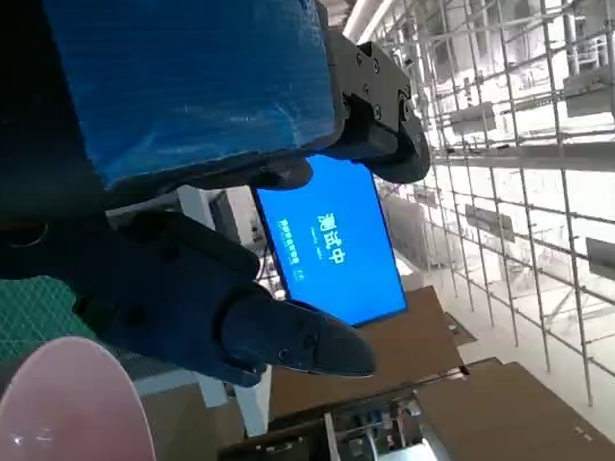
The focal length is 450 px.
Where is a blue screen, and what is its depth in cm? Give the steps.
Position in the image: (331, 255)
Opposite edges: (274, 259), (385, 225)
Span in pixels = sqrt((385 - 274)^2 + (259 - 225)^2) = 116 px
True span: about 31.9 cm
Distance = focal length * true span / span in pixels = 450 * 31.9 / 116 = 123.8 cm
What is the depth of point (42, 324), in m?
0.42
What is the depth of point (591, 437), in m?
2.59
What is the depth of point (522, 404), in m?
2.95
